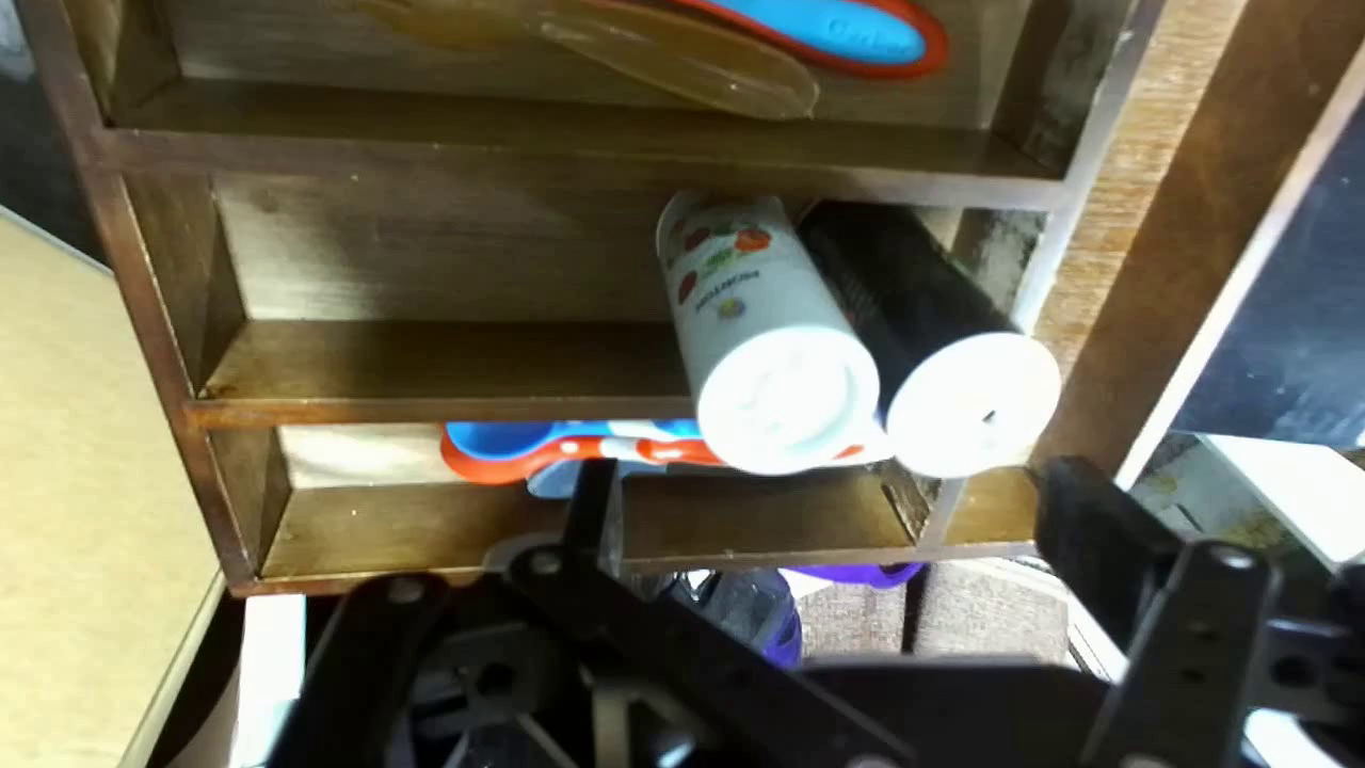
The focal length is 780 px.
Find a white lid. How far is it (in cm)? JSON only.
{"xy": [974, 403], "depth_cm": 18.5}
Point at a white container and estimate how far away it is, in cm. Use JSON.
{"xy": [774, 353], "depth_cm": 16.8}
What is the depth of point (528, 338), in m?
0.244
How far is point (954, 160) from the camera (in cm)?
20.7
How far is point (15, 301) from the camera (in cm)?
42.1
